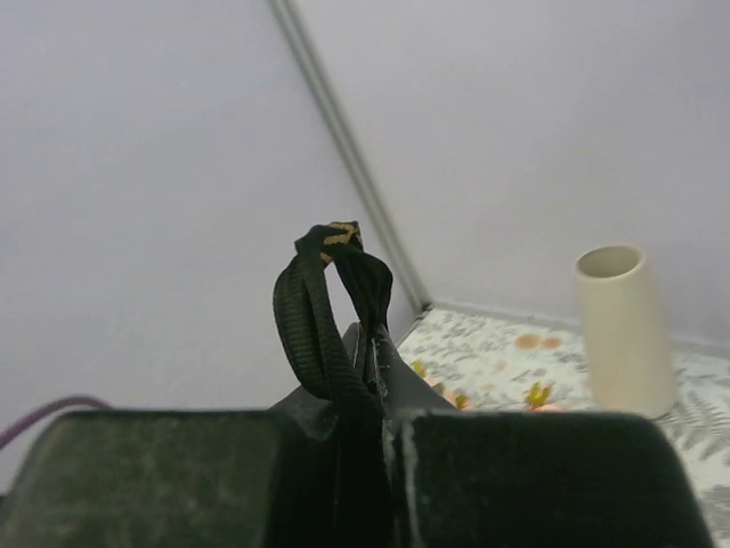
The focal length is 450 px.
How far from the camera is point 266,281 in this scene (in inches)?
29.95

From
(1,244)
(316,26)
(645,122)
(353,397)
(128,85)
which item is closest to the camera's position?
(353,397)

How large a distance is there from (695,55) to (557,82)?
0.447 feet

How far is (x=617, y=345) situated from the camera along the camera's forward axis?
50.5 centimetres

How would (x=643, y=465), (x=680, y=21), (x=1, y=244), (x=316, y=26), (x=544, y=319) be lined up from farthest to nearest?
1. (x=544, y=319)
2. (x=316, y=26)
3. (x=1, y=244)
4. (x=680, y=21)
5. (x=643, y=465)

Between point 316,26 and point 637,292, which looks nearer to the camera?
point 637,292

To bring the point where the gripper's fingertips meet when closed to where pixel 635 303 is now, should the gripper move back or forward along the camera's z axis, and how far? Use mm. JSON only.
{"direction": "forward", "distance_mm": 324}

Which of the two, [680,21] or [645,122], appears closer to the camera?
[680,21]

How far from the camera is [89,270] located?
1.942 ft

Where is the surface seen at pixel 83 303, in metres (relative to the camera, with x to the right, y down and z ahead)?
(-0.382, 0.032, 0.591)

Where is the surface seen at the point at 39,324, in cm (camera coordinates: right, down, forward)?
(-41.9, 5.8, 56.1)

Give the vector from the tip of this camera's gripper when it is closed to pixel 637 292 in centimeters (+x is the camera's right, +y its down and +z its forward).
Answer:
(28.4, -0.5, 31.9)

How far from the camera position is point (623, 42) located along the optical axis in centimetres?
45.9

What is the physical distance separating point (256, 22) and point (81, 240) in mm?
427

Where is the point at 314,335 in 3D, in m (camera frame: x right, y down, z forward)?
(-0.013, 0.013, 0.104)

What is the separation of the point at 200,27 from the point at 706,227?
2.382 feet

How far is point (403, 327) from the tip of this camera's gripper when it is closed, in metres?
0.841

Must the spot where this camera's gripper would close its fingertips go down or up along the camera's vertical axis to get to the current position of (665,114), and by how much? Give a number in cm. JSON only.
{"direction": "up", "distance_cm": 19.5}

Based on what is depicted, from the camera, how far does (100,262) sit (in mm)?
599

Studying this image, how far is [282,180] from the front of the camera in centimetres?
76.2

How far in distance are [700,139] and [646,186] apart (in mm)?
77

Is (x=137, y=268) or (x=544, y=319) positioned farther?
(x=544, y=319)

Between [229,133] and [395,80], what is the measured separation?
26.9cm

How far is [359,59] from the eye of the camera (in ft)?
2.313

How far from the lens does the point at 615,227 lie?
0.592m

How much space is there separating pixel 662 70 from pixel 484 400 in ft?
1.573

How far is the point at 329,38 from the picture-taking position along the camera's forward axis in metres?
0.719
